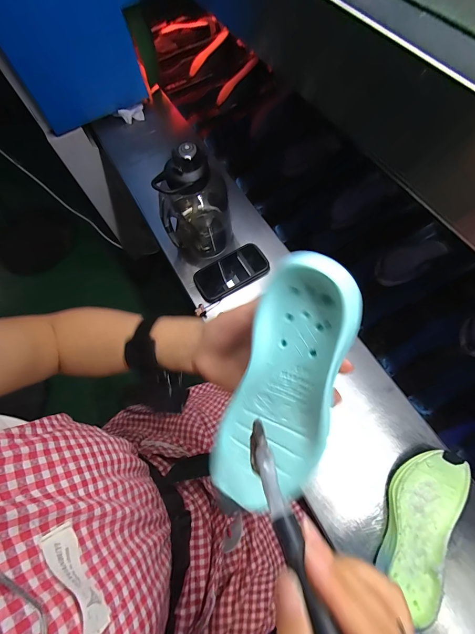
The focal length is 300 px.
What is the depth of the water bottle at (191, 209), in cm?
58.7
